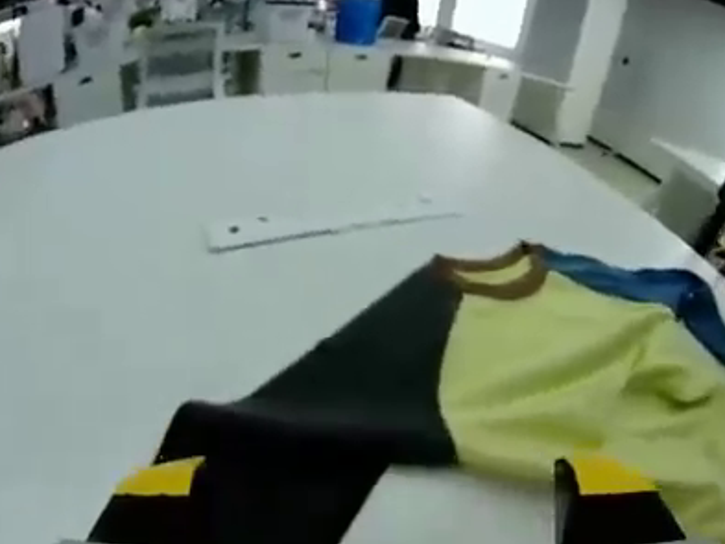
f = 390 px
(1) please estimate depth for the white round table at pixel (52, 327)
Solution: around 24.6 centimeters
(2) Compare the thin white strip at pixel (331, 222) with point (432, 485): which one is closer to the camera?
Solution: point (432, 485)
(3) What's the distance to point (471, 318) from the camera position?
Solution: around 30.9 centimeters
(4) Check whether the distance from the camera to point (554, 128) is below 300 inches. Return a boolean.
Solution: true
